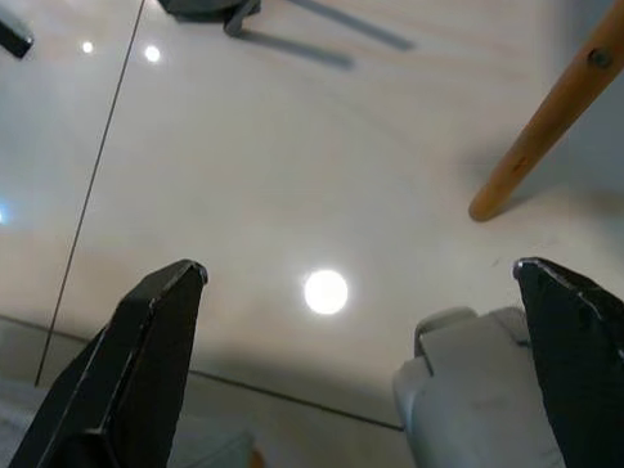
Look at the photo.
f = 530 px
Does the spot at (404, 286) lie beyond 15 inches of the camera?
yep
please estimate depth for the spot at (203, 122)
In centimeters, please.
Its depth is about 63.1 centimeters.
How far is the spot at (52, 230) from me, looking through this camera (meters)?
The camera is 0.662 meters from the spot at (52, 230).
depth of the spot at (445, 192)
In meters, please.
Roughly 0.537 meters from the viewpoint.
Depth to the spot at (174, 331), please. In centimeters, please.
Its depth is about 9.3 centimeters.
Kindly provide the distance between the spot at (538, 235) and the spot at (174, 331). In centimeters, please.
I get 49.1 centimeters.
